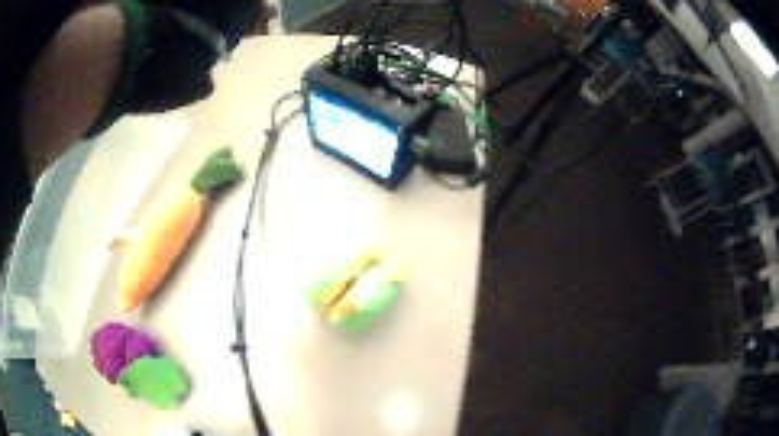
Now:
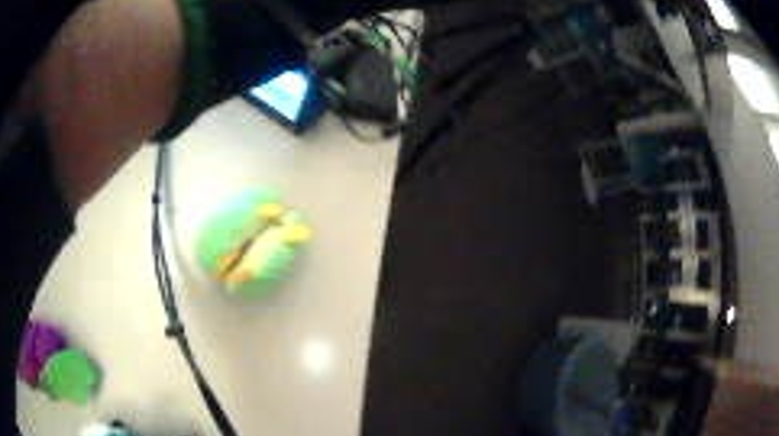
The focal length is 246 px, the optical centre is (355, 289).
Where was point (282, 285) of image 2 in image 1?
[380, 323]
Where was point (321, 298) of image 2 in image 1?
[417, 337]
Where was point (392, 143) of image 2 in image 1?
[478, 190]
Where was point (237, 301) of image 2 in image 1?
[338, 332]
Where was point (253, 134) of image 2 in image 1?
[353, 191]
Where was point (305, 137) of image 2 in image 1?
[398, 190]
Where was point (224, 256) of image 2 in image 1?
[331, 291]
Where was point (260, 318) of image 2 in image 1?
[357, 353]
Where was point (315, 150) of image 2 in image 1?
[408, 201]
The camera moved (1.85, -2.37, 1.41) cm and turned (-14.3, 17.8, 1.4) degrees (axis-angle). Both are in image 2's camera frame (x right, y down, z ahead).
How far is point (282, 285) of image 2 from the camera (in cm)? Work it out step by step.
In image 1: (380, 323)
Lens distortion: small
With the camera's turn undone = (380, 323) rotated by (14.3, -17.8, -1.4) degrees = (302, 261)
Parallax in y = 261 − 285 = -24 px
Pixels from centre = 261 − 289 = -28 px
Depth = (focal length × move down − pixels from centre × move ahead) / parallax = (246 × (-2.37) − (-28) × 1.41) / (-24) = (-583.02 − (-39.48)) / (-24) = -543.54 / (-24) = 22.6 cm
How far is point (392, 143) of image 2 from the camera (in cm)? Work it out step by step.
In image 1: (478, 190)
Lens distortion: too large to triangulate
Depth ≈ 26.3 cm
